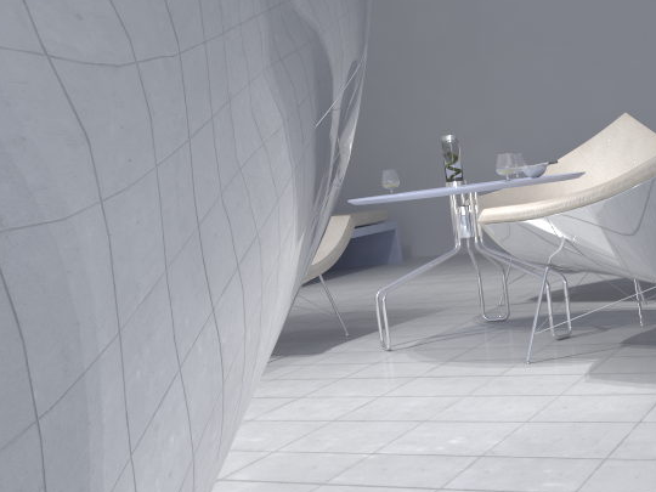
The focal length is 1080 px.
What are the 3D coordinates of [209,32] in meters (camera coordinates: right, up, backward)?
(-0.03, 0.06, -0.28)

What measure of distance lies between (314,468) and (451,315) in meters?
2.31

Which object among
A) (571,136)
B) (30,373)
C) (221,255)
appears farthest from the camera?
(571,136)

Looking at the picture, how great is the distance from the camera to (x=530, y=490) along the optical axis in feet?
6.48

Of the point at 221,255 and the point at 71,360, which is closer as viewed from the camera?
the point at 71,360

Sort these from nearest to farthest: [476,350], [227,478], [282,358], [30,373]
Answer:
[30,373] → [227,478] → [476,350] → [282,358]

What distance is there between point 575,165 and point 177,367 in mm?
4692

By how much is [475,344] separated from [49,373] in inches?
137

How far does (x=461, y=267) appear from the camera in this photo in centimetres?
674

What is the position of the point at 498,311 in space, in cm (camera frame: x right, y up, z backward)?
(70, -27, -447)

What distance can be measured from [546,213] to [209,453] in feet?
8.49

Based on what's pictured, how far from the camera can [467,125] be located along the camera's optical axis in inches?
309

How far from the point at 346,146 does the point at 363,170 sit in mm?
7843

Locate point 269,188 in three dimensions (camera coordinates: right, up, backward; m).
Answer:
(-0.02, 0.02, -0.37)

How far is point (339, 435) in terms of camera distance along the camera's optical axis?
2.57 m

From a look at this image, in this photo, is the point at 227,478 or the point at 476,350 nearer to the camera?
the point at 227,478

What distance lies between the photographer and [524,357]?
333cm

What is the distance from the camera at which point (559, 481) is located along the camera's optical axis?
2008mm

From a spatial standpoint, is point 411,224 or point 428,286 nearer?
point 428,286

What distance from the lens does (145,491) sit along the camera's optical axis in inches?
15.3

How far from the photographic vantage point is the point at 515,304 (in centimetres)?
464

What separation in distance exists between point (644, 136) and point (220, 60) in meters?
4.68

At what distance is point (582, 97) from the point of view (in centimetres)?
746
